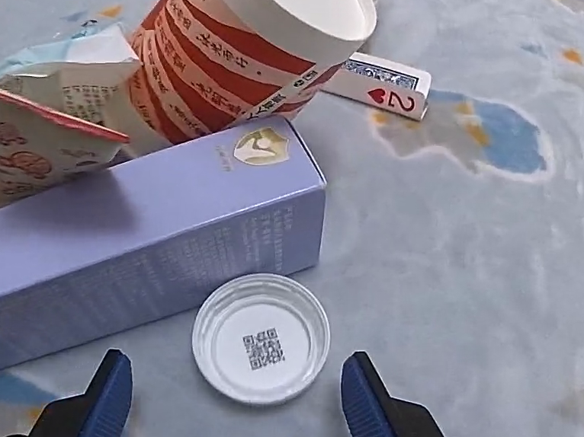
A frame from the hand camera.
In the actual world, the lilac box seen at (123, 246) is how far from the white cap seen at (259, 332)? Give it in cm. -> Straight line: 5.4 centimeters.
To grasp the white cap seen at (259, 332), what opening width is needed? Give it in cm. -> I'd put it at 4.2 centimeters.
The white cap seen at (259, 332) and the lilac box seen at (123, 246): which of them is farther from the lens? -> The white cap, it's more distant.
